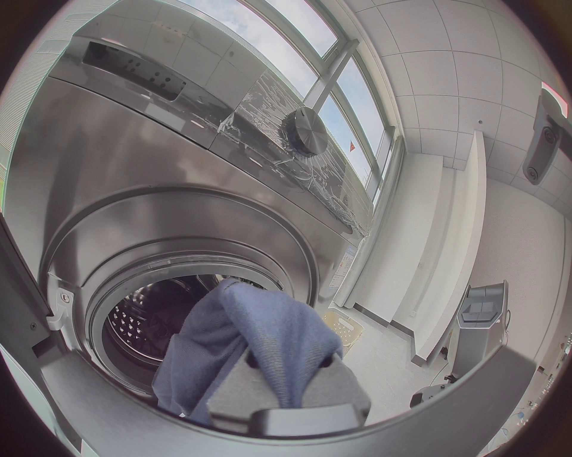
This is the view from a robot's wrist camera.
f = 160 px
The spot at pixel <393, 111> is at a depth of 1.57 m.
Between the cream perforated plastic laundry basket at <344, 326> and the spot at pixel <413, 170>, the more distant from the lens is the spot at pixel <413, 170>.
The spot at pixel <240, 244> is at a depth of 0.17 m.
